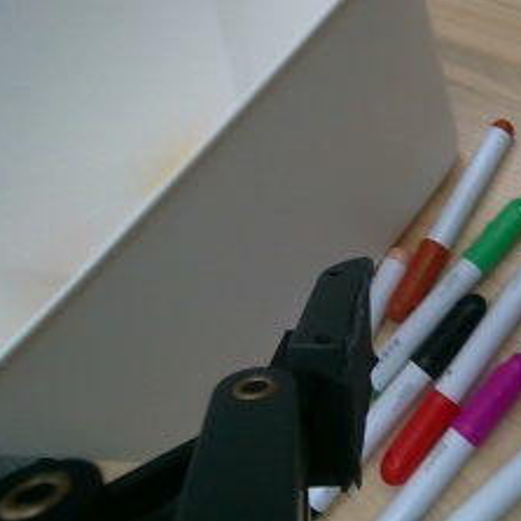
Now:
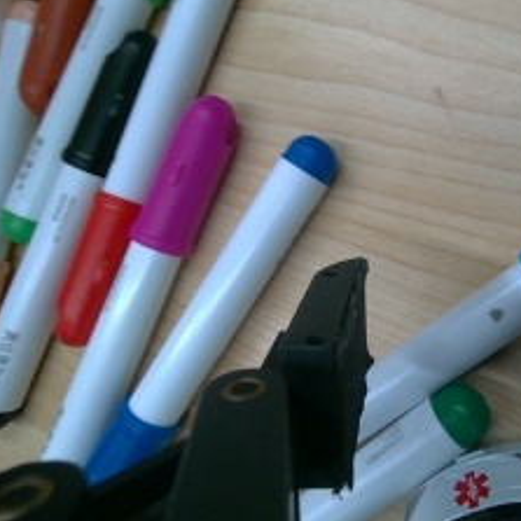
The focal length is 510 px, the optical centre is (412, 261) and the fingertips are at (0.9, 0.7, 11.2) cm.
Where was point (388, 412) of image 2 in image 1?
out of view
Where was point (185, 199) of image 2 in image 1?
[490, 412]
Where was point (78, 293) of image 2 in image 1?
[403, 450]
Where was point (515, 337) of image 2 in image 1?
out of view
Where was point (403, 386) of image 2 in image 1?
out of view
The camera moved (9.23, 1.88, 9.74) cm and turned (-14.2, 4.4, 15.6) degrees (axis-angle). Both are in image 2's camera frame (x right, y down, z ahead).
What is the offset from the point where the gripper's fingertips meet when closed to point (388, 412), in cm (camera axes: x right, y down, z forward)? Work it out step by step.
Match in image 1: out of view, so can't triangulate
Estimated depth ≈ 11.9 cm
Right of the camera = (x − centre x) × depth ÷ focal length = (388 − 412) × 11.9 ÷ 510 = -0.6 cm
Down from the camera = (y − centre y) × depth ÷ focal length = (412 − 261) × 11.9 ÷ 510 = 3.5 cm
From the fingertips = (right, down, depth) − fingertips = (-0.6, 3.5, 11.9) − (0.9, 0.7, 11.2) = (-1.5, 2.8, 0.7) cm
Is that point where the fingertips would close? no
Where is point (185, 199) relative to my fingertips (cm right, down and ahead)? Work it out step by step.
Match in image 1: (490, 412)
Lens distortion: small
Without the rotation = (490, 412) rotated by (14.2, -4.4, -15.6) degrees = (468, 262)
Disparity in x = 468 − 185 = 283 px
Pixels from centre = 468 − 412 = 56 px
Depth = (focal length × move right − pixels from centre × move ahead) ÷ disparity = (510 × 9.23 − 56 × 9.74) ÷ 283 = (4707.3 − 545.44) ÷ 283 = 4161.86 ÷ 283 = 14.7 cm
Right of the camera = (x − centre x) × depth ÷ focal length = (185 − 412) × 14.7 ÷ 510 = -6.5 cm
Down from the camera = (y − centre y) × depth ÷ focal length = (199 − 261) × 14.7 ÷ 510 = -1.8 cm
From the fingertips = (right, down, depth) − fingertips = (-6.5, -1.8, 14.7) − (0.9, 0.7, 11.2) = (-7.4, -2.5, 3.5) cm
Is that point where the fingertips would close? no
